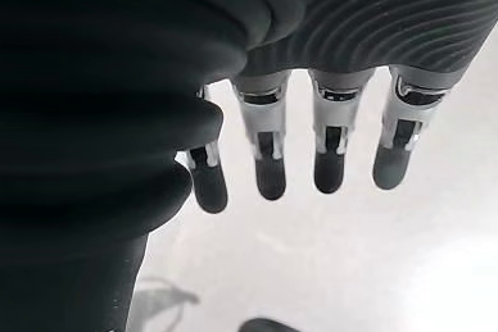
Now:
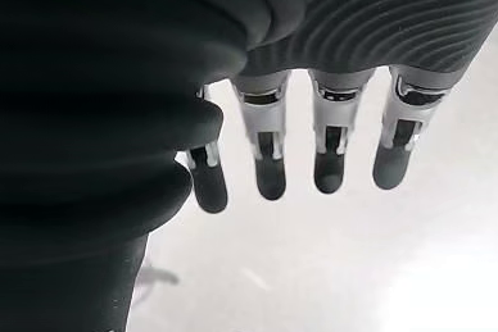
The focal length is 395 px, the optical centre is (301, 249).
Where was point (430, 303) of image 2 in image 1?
[451, 268]
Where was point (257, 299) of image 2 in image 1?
[274, 280]
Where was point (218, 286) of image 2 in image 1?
[235, 270]
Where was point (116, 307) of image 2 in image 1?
on the gripper
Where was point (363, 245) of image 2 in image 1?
[377, 216]
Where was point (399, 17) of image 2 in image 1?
on the gripper
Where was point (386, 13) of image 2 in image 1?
on the gripper
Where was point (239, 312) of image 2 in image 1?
[257, 294]
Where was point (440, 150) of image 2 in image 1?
[447, 113]
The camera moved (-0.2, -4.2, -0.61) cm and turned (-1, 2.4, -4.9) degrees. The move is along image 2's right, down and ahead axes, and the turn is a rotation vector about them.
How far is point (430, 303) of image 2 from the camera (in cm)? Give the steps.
In image 1: (451, 268)
Lens distortion: small
With the camera's turn undone = (451, 268) rotated by (1, -2.4, 4.9) degrees = (430, 273)
Shift in y = 273 - 303 = -30 px
Pixels from centre = 273 - 249 = 24 px
Depth = (focal length * move down - pixels from centre * move ahead) / shift = (395 * (-4.2) - 24 * (-0.61)) / (-30) = (-1659 - (-14.64)) / (-30) = -1644.36 / (-30) = 54.8 cm
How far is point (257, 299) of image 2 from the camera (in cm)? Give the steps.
In image 1: (274, 280)
Lens distortion: small
With the camera's turn undone = (274, 280) rotated by (1, -2.4, 4.9) degrees = (255, 270)
Shift in y = 270 - 299 = -29 px
Pixels from centre = 270 - 249 = 21 px
Depth = (focal length * move down - pixels from centre * move ahead) / shift = (395 * (-4.2) - 21 * (-0.61)) / (-29) = (-1659 - (-12.81)) / (-29) = -1646.19 / (-29) = 56.8 cm
